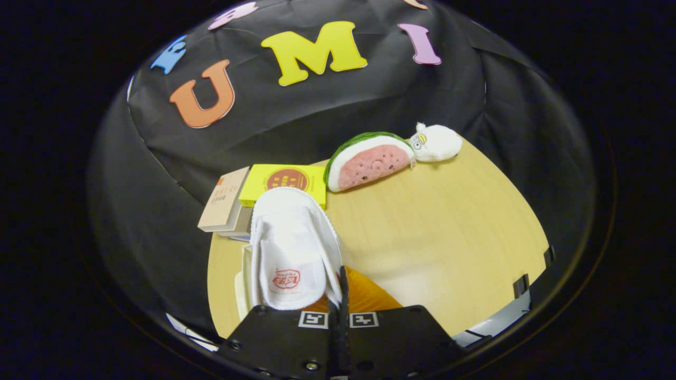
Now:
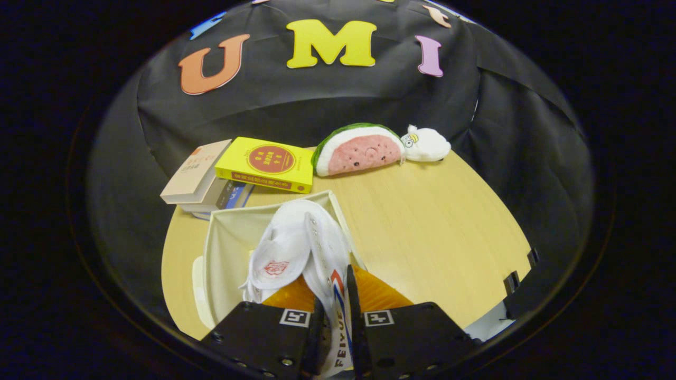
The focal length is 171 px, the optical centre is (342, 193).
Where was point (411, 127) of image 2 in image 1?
[419, 126]
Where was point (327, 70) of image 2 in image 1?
[321, 80]
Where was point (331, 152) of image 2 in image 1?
[338, 171]
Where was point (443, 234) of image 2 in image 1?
[452, 240]
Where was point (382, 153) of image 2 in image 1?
[388, 163]
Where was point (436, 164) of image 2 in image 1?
[449, 161]
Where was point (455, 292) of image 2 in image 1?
[457, 298]
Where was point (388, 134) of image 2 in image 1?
[393, 142]
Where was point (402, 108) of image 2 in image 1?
[408, 104]
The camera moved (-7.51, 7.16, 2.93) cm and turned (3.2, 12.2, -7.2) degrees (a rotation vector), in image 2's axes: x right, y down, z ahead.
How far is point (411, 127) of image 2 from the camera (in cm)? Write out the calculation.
Same point in image 1: (419, 126)
Lens distortion: too large to triangulate
Estimated depth ≈ 59.5 cm
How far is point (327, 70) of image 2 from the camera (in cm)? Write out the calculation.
Same point in image 1: (321, 80)
Lens distortion: too large to triangulate
Estimated depth ≈ 49.3 cm
